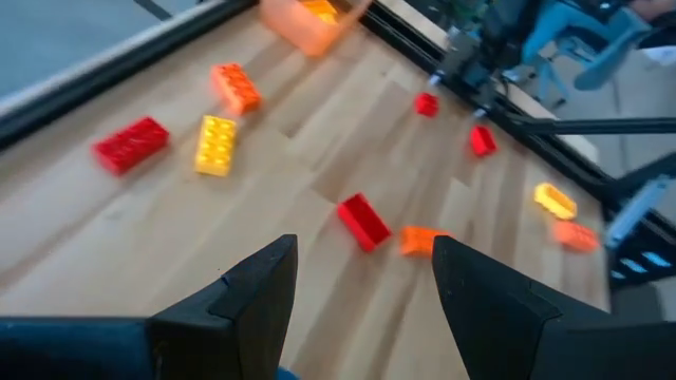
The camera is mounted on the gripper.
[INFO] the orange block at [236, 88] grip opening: 3.8cm
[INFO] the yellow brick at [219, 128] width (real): 3.4cm
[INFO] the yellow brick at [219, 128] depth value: 37.6cm
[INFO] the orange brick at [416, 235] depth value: 41.5cm
